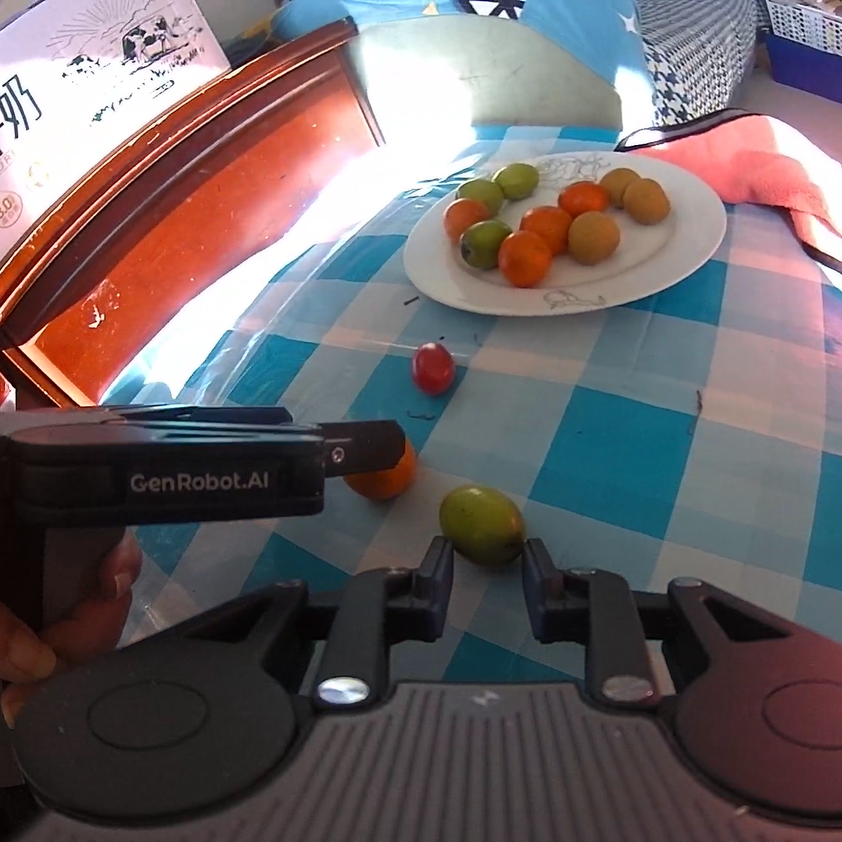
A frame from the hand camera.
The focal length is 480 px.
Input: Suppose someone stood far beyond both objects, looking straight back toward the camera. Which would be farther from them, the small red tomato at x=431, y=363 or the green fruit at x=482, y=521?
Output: The green fruit
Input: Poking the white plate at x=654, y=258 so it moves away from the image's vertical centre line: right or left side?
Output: Left
